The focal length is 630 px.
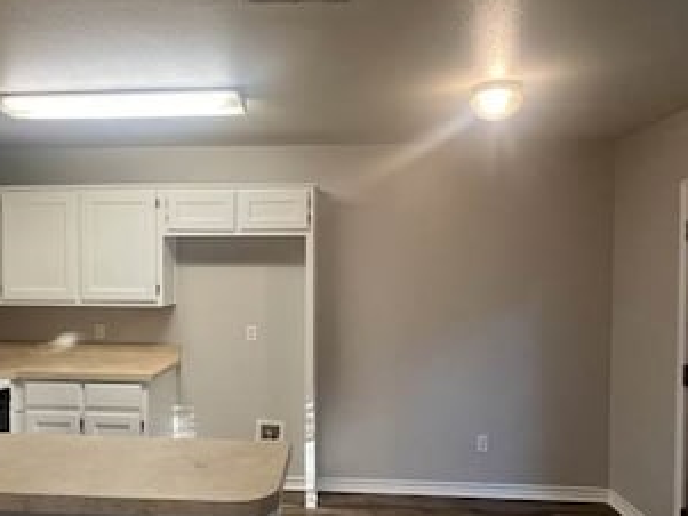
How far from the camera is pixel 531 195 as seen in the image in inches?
184

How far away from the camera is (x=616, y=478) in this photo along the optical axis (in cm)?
453

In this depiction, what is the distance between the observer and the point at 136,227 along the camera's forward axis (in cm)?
429

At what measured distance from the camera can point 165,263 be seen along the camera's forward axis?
173 inches

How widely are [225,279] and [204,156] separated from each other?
0.92 metres

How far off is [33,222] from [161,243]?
0.92 metres

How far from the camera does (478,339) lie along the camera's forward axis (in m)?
4.65

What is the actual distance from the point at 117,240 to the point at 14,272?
763 mm

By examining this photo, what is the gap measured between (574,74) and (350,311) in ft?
7.36

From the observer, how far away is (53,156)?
4.66 meters

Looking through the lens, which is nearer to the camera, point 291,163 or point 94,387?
point 94,387

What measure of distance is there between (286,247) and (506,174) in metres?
1.65

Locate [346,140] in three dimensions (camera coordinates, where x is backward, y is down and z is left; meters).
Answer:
(-4.50, -0.81, 0.01)

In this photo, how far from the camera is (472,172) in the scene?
4663 mm

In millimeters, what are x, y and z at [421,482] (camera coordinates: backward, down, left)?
(-4629, 1650, -540)

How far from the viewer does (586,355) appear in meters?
4.65

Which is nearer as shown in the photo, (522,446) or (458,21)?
(458,21)

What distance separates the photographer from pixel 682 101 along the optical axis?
364 centimetres

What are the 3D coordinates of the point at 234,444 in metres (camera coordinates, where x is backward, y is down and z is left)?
(-1.70, 0.51, 0.31)

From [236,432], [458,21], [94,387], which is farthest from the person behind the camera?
[236,432]

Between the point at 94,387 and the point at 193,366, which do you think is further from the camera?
the point at 193,366

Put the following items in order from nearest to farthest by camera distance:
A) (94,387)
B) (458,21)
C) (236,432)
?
(458,21) < (94,387) < (236,432)

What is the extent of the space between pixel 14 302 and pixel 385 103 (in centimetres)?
286
